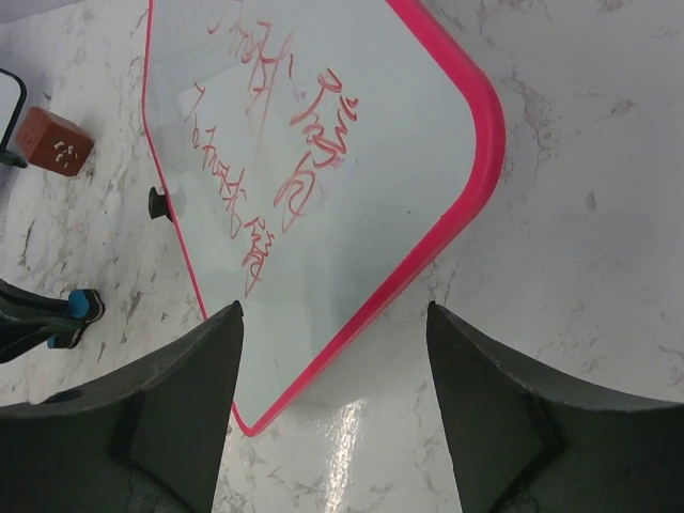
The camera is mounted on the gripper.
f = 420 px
Please report the distance between the lens and point (360, 343). Answer in a sentence. It's about 11.8 inches away.
Determine the distance from point (611, 238) to point (646, 319). Answer in a sentence. I get 1.9 inches.
Tell me how far into the scene point (421, 282) sits, measured from the camera. Tell me briefly. Approximately 11.3 inches.
Say how far point (542, 274) is from point (332, 102). Tell me briefly. roughly 6.8 inches
